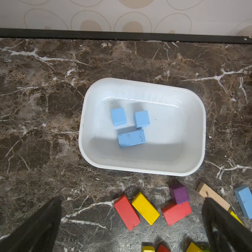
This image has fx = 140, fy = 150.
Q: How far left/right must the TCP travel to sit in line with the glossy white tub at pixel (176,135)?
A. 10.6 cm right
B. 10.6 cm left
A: A
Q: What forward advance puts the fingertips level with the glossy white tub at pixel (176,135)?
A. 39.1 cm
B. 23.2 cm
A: B
